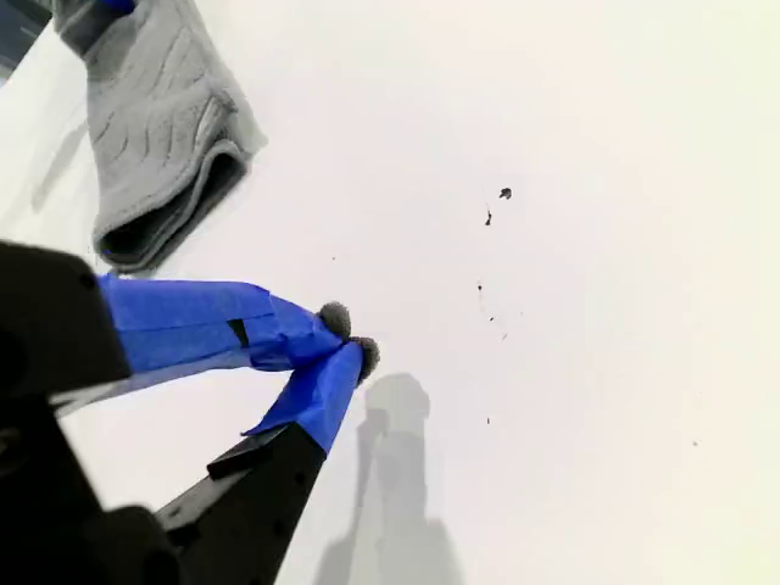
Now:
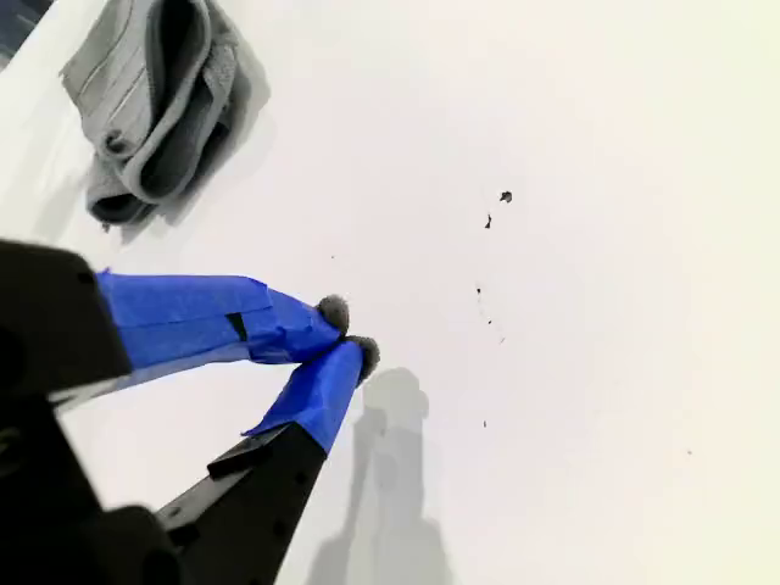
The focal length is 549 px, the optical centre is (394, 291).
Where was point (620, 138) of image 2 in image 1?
[615, 137]
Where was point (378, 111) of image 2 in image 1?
[375, 116]
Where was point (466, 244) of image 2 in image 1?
[464, 245]
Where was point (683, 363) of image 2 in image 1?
[680, 359]
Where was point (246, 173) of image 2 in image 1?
[247, 180]
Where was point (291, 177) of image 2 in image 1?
[291, 183]
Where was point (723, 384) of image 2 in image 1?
[720, 379]
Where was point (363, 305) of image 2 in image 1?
[364, 308]
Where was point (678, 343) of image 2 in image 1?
[675, 339]
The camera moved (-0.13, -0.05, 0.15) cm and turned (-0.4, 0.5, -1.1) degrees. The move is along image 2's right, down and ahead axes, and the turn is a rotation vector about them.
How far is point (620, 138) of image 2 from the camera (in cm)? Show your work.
Same point in image 1: (615, 137)
Lens distortion: small
With the camera's turn undone = (615, 137) rotated by (0.4, -0.5, 1.1) degrees = (613, 138)
Shift in x = 613 − 620 = -7 px, too small to triangulate
Depth ≈ 14.2 cm
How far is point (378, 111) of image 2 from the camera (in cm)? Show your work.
Same point in image 1: (375, 116)
Lens distortion: small
With the camera's turn undone = (375, 116) rotated by (0.4, -0.5, 1.1) degrees = (374, 111)
Shift in x = 374 − 378 = -4 px, too small to triangulate
Depth ≈ 19.4 cm
